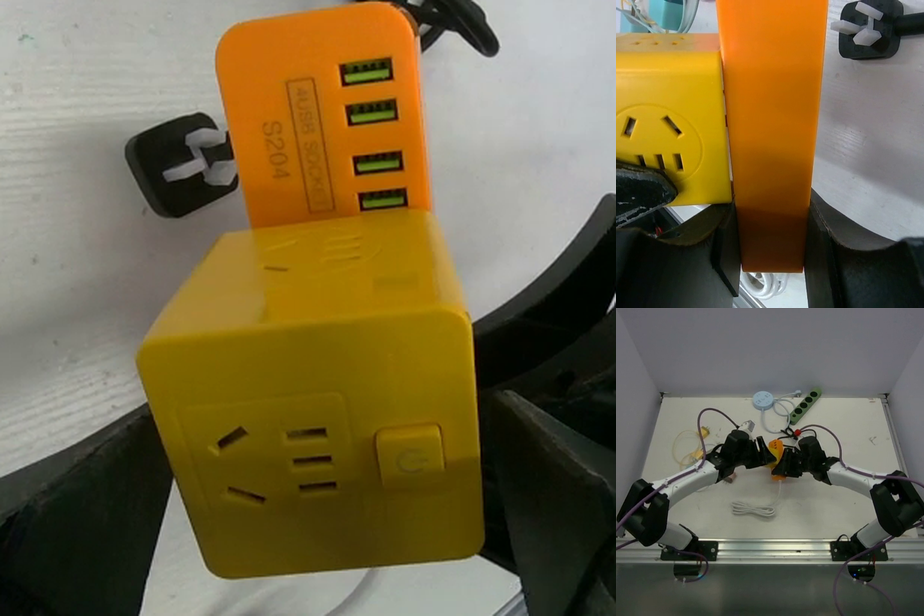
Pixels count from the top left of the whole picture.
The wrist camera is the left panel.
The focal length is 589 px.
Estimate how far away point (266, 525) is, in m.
0.114
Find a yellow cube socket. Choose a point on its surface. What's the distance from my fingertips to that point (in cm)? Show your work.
Where the fingertips would meet: pixel (336, 402), depth ≈ 14.8 cm
Yellow cube socket: pixel (317, 392), depth ≈ 10.1 cm
Ahead = object depth - fingertip depth = 10.1 - 14.8 = -4.7 cm
Right of the fingertips ≈ -0.1 cm
Down from the fingertips ≈ -0.9 cm
Distance = √(ahead² + right² + down²) = √((-4.7)² + (-0.1)² + (-0.9)²) = 4.8 cm
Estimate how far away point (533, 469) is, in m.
0.115
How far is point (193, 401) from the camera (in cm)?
10.3
